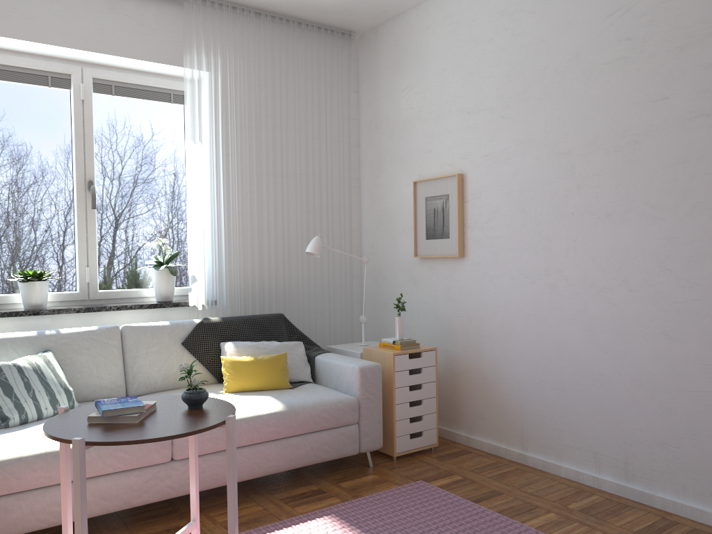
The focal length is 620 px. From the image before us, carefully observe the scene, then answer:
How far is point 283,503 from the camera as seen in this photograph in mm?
3026

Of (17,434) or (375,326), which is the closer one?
(17,434)

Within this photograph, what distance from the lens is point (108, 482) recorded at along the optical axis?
8.71ft

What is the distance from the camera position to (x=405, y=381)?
12.0 feet

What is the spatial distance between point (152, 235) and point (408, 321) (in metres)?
1.85

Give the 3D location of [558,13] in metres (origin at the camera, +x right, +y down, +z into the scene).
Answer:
(1.08, -1.40, 3.28)

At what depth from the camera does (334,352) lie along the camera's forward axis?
415cm

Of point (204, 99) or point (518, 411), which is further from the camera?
point (204, 99)

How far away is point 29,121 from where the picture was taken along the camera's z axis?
3.70 metres

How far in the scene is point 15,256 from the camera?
144 inches

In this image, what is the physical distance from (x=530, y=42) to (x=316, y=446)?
2504 millimetres

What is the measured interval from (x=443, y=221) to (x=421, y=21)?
1379 mm

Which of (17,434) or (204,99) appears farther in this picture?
(204,99)

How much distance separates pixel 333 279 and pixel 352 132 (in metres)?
1.15

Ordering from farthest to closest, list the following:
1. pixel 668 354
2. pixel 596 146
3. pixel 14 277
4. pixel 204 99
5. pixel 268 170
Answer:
pixel 268 170 → pixel 204 99 → pixel 14 277 → pixel 596 146 → pixel 668 354

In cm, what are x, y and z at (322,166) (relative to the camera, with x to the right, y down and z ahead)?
(-25, -82, 452)

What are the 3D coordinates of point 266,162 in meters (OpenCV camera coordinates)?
(-0.61, -0.79, 4.23)

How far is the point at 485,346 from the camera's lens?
3779 mm

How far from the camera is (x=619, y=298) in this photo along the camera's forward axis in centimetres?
304

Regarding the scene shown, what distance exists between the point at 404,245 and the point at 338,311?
0.71m

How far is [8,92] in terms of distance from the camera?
363 cm

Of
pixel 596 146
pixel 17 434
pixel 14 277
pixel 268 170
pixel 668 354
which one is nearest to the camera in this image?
pixel 17 434

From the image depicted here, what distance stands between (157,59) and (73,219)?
1.13 metres
